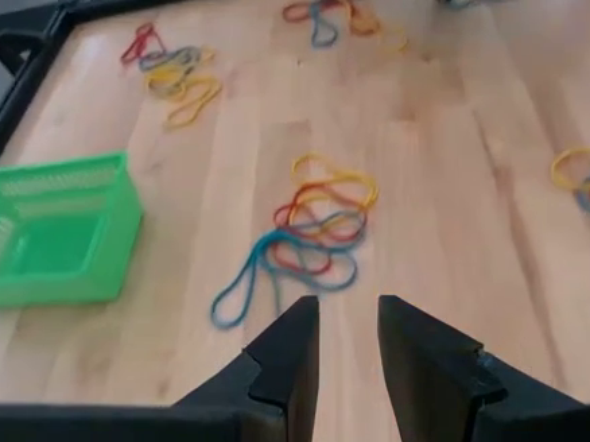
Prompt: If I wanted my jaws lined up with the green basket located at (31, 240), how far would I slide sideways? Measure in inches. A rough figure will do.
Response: left by 10

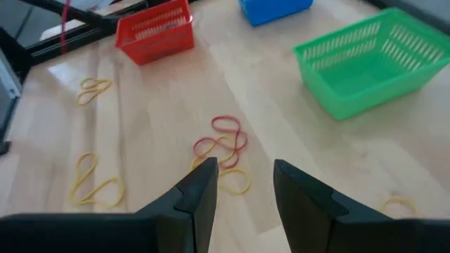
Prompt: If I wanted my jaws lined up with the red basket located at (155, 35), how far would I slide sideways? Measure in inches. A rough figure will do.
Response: left by 5

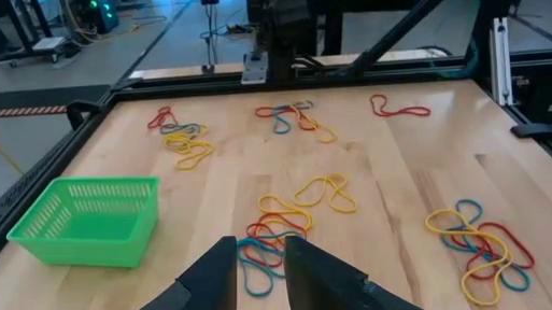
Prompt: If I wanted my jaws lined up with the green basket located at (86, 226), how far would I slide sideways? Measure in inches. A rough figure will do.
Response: left by 8

